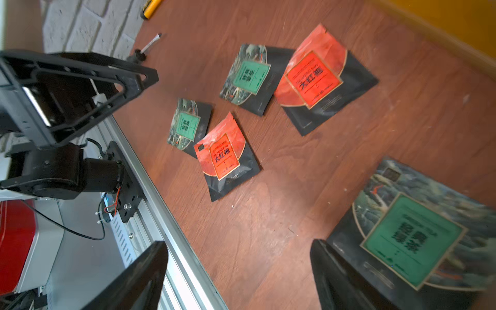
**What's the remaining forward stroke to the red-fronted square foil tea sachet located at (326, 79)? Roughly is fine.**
Approximately 13 centimetres.

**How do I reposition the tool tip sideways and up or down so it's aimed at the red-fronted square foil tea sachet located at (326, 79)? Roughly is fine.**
That's 9 centimetres right and 7 centimetres up.

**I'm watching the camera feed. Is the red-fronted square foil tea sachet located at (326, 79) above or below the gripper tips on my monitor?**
The red-fronted square foil tea sachet located at (326, 79) appears above the gripper tips in the picture.

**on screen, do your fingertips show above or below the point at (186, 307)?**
In the image, the fingertips are above the point at (186, 307).

